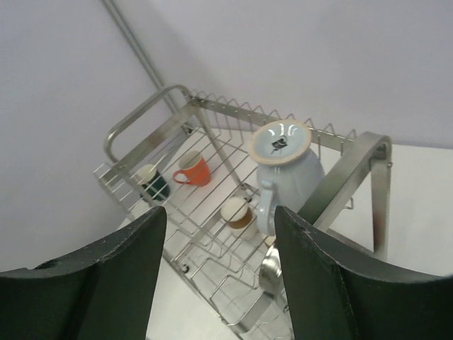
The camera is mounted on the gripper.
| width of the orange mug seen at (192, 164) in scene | 9.4 centimetres |
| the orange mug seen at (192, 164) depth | 88.7 centimetres |
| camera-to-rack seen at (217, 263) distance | 70.2 centimetres |
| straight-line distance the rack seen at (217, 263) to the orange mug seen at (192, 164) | 32.7 centimetres |
